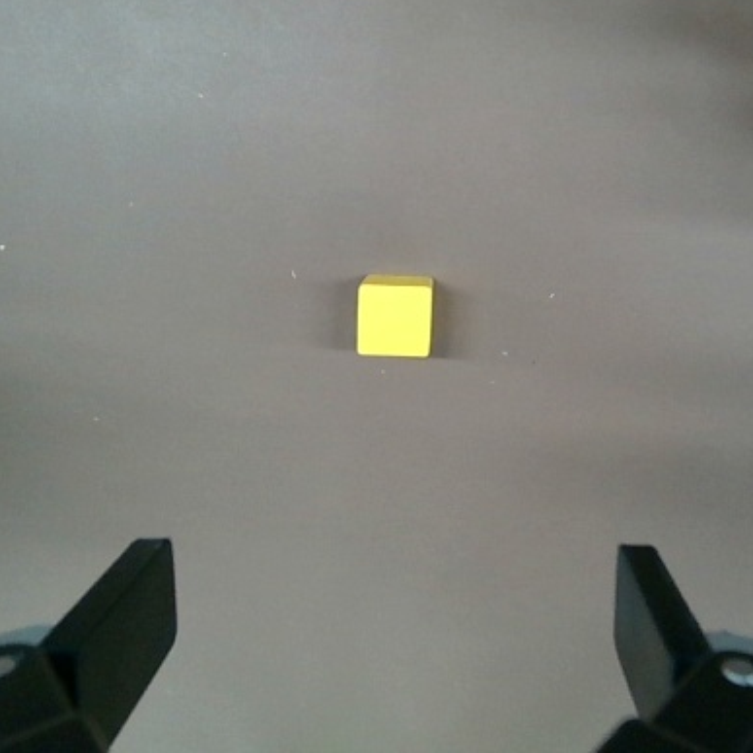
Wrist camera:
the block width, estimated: 0.05 m
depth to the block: 0.50 m
